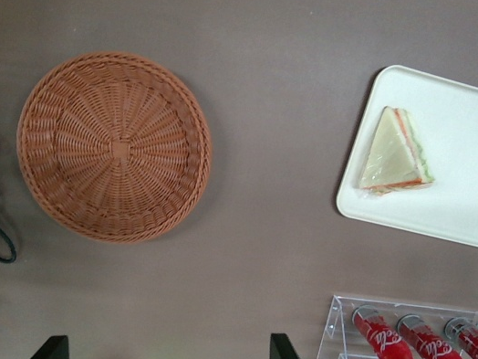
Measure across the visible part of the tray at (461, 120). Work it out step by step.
Actual span ~ 26.9 cm
Edges: (420, 232), (455, 81)
Apparent span = sqrt((455 - 420)**2 + (232 - 81)**2) = 155 px
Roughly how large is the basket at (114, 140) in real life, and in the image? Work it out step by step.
Actual span ~ 28.8 cm
Edges: (17, 147), (210, 147)
Apparent span = 210 - 17 = 193 px
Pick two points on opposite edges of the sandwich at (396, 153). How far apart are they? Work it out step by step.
Actual span ~ 9.7 cm
Edges: (371, 145), (426, 163)
Apparent span = sqrt((426 - 371)**2 + (163 - 145)**2) = 58 px
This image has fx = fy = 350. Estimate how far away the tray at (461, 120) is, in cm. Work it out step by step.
Depth = focal length * actual span / apparent span = 350 * 26.9 / 155 = 60.7 cm
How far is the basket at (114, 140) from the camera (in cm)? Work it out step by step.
Depth = focal length * actual span / apparent span = 350 * 28.8 / 193 = 52.2 cm
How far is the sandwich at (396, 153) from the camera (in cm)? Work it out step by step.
Depth = focal length * actual span / apparent span = 350 * 9.7 / 58 = 58.5 cm
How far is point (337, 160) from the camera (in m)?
0.62
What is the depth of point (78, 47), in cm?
55.0
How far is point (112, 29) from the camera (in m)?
0.55
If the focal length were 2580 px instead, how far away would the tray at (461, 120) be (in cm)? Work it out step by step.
Depth = focal length * actual span / apparent span = 2580 * 26.9 / 155 = 447.8 cm
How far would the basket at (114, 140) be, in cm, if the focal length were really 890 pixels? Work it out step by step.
Depth = focal length * actual span / apparent span = 890 * 28.8 / 193 = 132.8 cm
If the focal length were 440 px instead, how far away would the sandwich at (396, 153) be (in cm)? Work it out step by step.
Depth = focal length * actual span / apparent span = 440 * 9.7 / 58 = 73.6 cm
